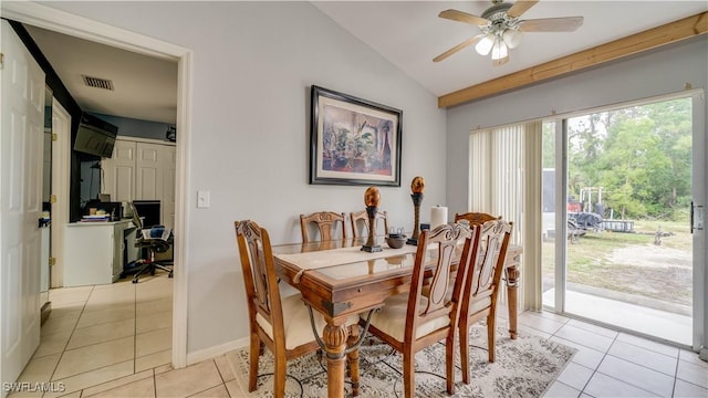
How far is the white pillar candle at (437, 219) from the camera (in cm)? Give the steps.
Edges: (435, 205), (435, 228)
Actual span ~ 17.6 cm
Apparent span = 228 - 205 = 23 px
Focal length ~ 280 px
Distance from the camera = focal length * actual span / apparent span = 280 * 17.6 / 23 = 214.3 cm
